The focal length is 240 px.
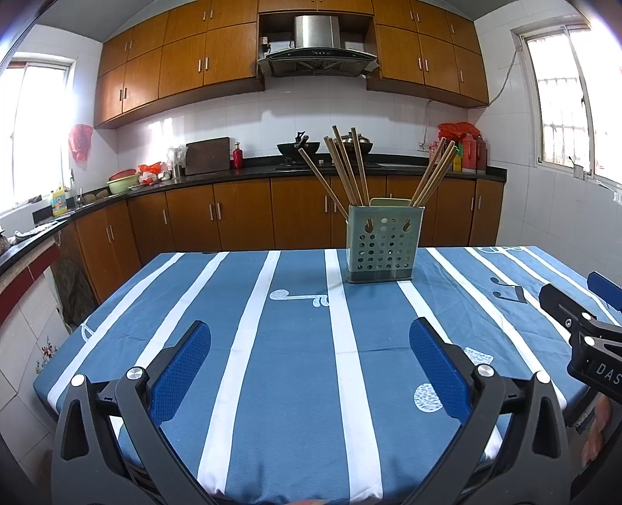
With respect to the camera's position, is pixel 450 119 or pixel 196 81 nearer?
pixel 196 81

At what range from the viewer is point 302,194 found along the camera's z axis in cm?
149.8

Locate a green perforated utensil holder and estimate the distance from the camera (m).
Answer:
(383, 243), 0.404 m

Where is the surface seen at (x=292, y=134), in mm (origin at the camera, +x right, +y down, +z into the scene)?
(-153, -990, 1856)

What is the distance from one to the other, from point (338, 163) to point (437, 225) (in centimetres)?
159.9

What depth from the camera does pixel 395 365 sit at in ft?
0.812

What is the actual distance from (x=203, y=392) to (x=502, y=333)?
16.17 inches

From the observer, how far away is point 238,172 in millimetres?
1563

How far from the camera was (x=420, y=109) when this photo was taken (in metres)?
1.788

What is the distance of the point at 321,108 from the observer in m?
1.780

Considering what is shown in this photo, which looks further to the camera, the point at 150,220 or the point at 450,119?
the point at 450,119

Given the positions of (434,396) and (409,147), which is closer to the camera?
(434,396)

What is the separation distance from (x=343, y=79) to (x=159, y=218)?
1879mm

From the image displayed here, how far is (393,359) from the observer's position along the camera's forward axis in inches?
10.15

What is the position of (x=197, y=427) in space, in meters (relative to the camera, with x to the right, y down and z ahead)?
(-0.110, 0.170, 0.168)

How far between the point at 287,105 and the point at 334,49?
0.674 m

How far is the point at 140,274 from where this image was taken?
1.514 feet

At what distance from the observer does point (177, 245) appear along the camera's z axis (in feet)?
5.152

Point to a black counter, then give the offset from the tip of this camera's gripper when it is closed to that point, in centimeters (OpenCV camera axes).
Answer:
(272,171), offset (-23.9, -55.0, 133.0)
